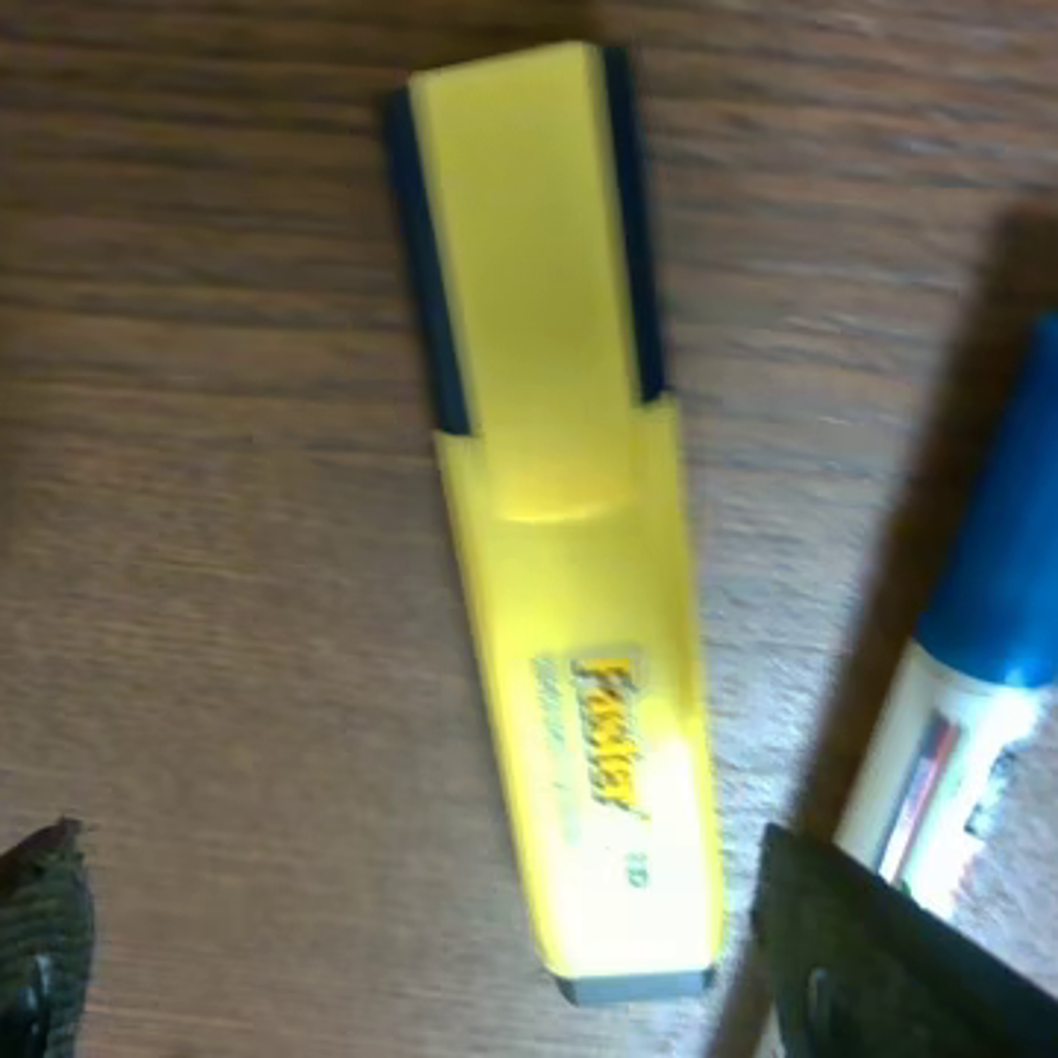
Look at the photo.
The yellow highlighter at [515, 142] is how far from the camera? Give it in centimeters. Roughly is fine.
Roughly 8 centimeters.
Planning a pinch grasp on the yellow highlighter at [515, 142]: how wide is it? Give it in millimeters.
It measures about 24 millimeters.
